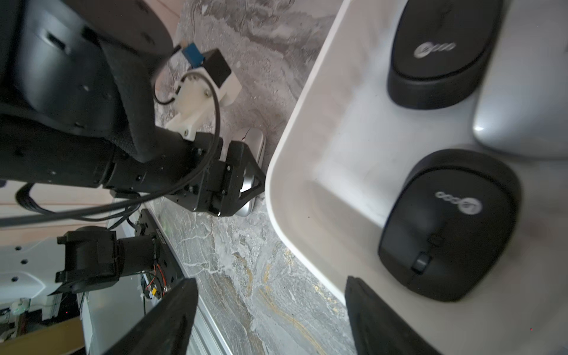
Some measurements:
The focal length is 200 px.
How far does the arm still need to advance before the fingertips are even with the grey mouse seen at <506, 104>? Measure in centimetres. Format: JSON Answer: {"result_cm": 6}
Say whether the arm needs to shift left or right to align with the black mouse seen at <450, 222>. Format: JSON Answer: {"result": "right"}
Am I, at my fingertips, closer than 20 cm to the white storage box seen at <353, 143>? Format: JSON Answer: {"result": true}
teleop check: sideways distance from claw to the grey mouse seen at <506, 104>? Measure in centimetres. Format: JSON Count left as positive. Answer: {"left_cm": -14}
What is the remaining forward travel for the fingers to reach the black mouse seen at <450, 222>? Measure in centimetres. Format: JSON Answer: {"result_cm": 4}
